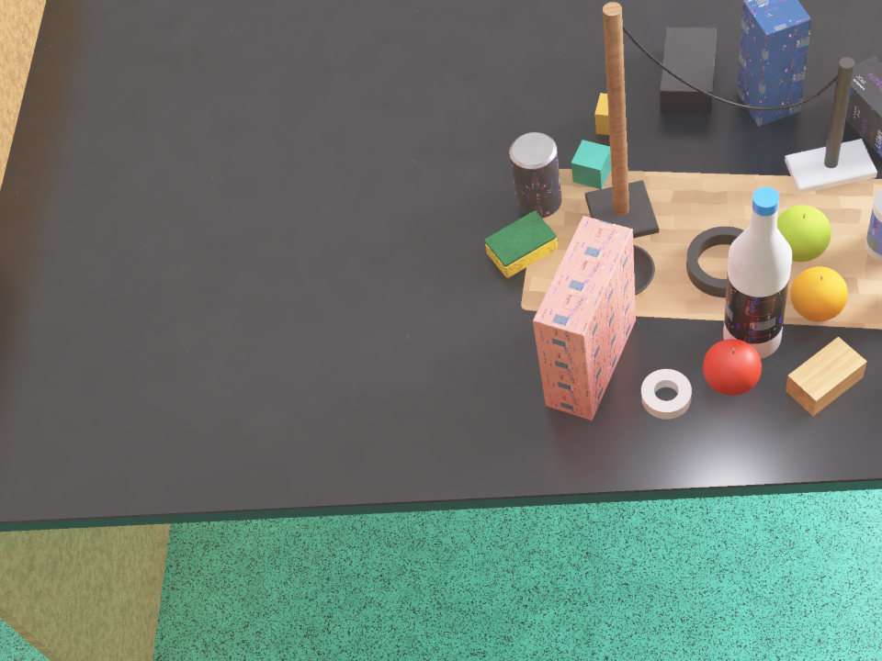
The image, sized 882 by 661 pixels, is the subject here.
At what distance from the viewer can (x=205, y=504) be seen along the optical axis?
1781 millimetres

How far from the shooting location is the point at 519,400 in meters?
1.799

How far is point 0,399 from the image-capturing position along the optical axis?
1919 millimetres

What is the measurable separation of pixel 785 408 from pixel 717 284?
0.199 m

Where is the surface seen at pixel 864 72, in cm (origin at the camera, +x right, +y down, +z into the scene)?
(60.6, -37.1, 192.6)

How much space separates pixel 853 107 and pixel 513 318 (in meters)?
0.584

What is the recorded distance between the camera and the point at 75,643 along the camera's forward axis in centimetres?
231.5

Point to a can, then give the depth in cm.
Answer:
(536, 173), 186.7 cm

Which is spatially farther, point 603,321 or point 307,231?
point 307,231

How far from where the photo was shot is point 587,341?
5.302 feet

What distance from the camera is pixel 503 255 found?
6.198 ft

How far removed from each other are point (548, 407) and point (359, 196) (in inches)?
18.52

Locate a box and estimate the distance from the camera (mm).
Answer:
(773,57), 1876 mm

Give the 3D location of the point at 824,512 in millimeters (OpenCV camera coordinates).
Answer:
(757, 360, 2650)

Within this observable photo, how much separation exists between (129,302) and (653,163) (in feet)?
2.626

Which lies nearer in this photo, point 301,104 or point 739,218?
point 739,218

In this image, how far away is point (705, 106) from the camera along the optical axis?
2.003 m

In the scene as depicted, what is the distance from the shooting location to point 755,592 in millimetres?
2583

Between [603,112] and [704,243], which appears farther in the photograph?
[603,112]
